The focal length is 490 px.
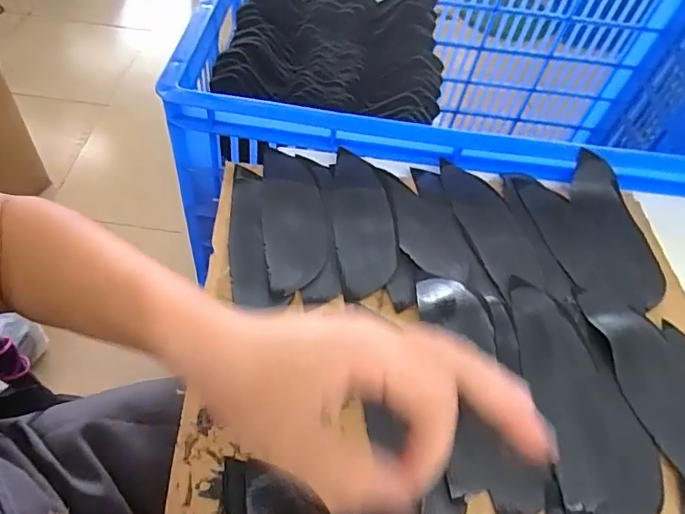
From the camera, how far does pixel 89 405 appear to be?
44.1cm

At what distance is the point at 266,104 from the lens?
0.427 metres

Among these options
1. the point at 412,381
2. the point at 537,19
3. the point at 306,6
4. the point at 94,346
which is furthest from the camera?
the point at 94,346

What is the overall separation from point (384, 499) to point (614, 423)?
201mm

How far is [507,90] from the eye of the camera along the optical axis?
898 mm

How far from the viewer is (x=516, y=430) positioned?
0.205 metres

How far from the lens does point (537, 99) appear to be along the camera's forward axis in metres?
0.914

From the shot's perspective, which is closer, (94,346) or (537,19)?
(537,19)

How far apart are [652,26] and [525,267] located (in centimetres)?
64.8

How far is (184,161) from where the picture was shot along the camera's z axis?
487 millimetres

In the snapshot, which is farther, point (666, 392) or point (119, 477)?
point (119, 477)

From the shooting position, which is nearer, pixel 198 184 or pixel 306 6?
pixel 198 184

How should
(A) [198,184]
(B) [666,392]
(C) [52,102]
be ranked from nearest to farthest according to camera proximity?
1. (B) [666,392]
2. (A) [198,184]
3. (C) [52,102]

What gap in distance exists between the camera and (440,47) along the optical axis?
83.9 cm

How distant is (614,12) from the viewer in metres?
0.795

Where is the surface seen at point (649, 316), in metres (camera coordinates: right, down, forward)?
(0.214, 0.042, 0.373)

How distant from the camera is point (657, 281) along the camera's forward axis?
394 mm

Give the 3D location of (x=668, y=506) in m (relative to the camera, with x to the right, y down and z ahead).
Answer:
(0.177, 0.138, 0.291)

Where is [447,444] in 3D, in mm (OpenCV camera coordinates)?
(38, 70, 187)

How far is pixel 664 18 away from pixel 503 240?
63.6 cm

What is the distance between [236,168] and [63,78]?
1.616 metres

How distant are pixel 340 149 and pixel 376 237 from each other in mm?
106

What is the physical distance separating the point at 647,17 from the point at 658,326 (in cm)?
64.0
